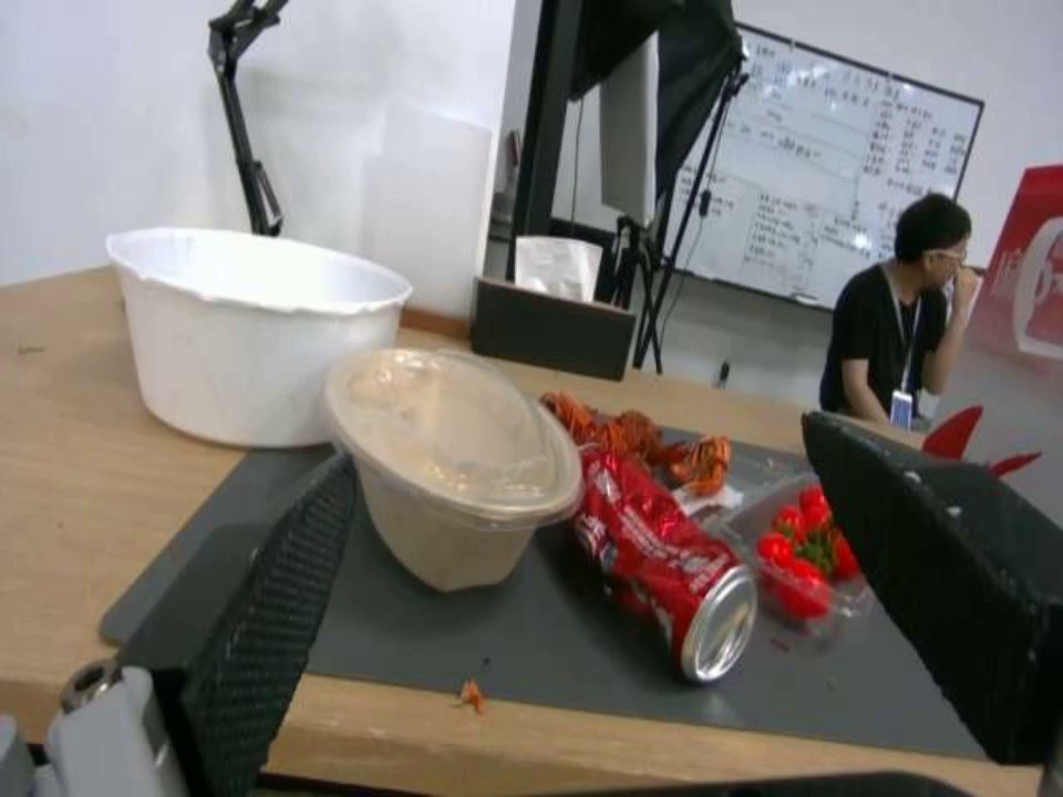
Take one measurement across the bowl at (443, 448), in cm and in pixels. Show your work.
True span ≈ 13.2 cm
Opposite edges: (371, 518), (512, 384)
Span in pixels = √((512 - 371)² + (518 - 384)²) = 195 px
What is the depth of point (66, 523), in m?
0.297
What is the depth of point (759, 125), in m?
2.558
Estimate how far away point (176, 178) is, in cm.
77.3
